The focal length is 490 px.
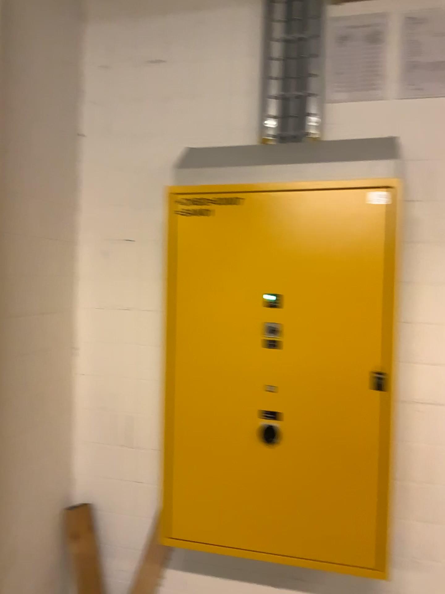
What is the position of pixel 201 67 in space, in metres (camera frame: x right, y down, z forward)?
(-0.08, -0.94, 2.07)

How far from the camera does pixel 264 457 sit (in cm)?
170

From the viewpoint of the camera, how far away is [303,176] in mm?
1690

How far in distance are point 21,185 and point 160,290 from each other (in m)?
0.71

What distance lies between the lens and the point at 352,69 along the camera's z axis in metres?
1.89

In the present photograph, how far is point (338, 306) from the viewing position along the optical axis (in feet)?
5.33

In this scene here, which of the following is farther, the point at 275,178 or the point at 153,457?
the point at 153,457

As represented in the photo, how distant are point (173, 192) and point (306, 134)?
571 mm

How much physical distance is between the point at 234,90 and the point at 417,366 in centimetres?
132

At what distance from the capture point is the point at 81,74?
6.81 feet

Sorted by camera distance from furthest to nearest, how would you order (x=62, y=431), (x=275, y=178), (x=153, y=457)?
(x=153, y=457) > (x=62, y=431) > (x=275, y=178)

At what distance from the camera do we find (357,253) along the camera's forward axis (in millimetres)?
1605

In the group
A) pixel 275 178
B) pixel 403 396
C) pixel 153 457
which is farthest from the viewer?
pixel 153 457

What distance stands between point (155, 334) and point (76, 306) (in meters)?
0.36

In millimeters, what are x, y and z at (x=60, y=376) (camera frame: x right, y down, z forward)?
(-649, 343, 1985)

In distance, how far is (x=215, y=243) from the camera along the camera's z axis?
174 cm

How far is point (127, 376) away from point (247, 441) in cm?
71

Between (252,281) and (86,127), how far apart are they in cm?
107

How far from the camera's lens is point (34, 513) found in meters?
1.84

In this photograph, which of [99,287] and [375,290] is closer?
[375,290]

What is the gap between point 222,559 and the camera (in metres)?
2.04

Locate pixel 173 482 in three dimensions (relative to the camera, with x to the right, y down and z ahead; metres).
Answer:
(-0.18, 0.70, 1.81)
